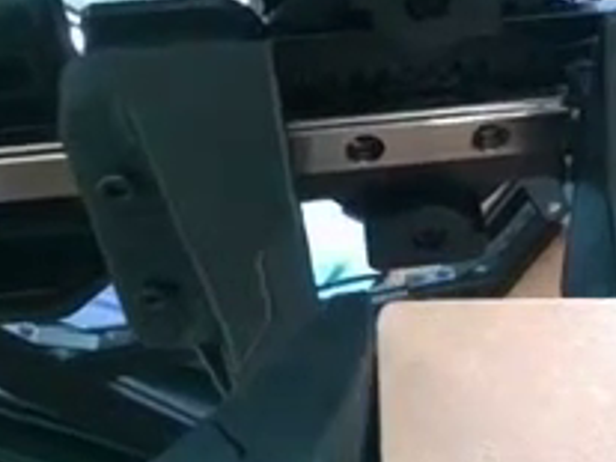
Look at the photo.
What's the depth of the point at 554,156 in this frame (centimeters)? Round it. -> 16 cm
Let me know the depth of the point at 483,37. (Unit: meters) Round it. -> 0.15 m
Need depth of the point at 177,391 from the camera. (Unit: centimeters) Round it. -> 73 cm
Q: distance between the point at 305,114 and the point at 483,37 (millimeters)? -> 31 mm
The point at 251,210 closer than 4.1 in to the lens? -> No
